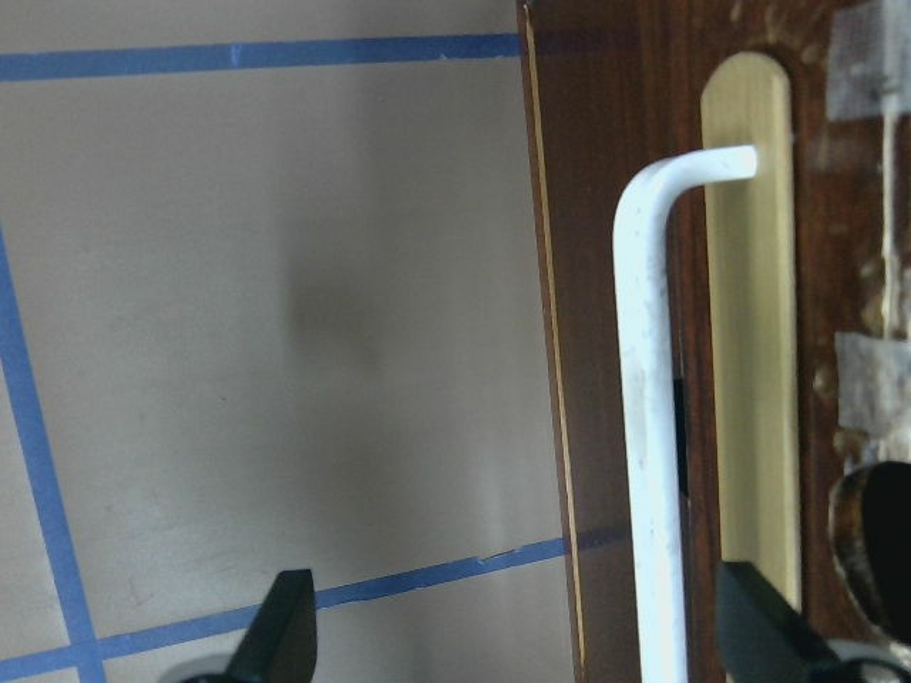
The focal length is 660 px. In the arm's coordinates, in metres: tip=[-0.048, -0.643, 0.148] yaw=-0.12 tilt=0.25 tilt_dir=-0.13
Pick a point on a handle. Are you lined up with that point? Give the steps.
Handle: at (649, 195)
Spot straight below the gripper: (408, 433)
Gap right in the picture: about 0.031 m
Gap up in the picture: about 0.091 m
Picture right, in the arm's axes = (cos(yaw), sin(yaw)) = (cos(-0.12), sin(-0.12)) = (0.993, -0.120)
Picture up, in the arm's axes = (-sin(yaw), cos(yaw)) = (0.120, 0.993)
Move = gap right * picture right + gap up * picture up = 0.031 * (0.993, -0.120) + 0.091 * (0.120, 0.993) = (0.042, 0.087) m
Target = tip + move = (-0.048, -0.643) + (0.042, 0.087) = (-0.006, -0.556) m
Distance to move = sqrt(0.042^2 + 0.087^2) = 0.097 m
Lined up (within 0.02 m)? 0.097 >= 0.02, so no
